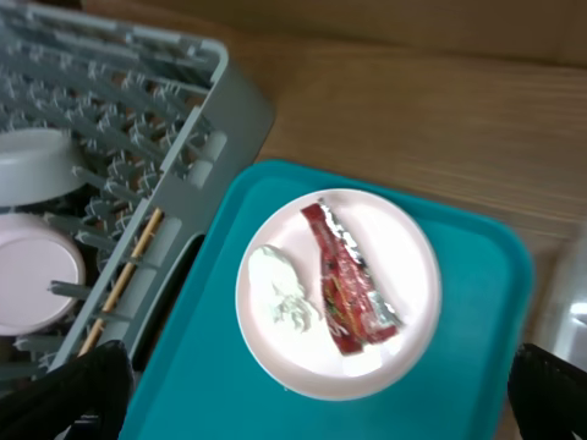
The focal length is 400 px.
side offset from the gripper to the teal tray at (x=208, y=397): Left by 10.6 centimetres.
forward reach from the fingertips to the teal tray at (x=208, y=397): 20.0 centimetres.
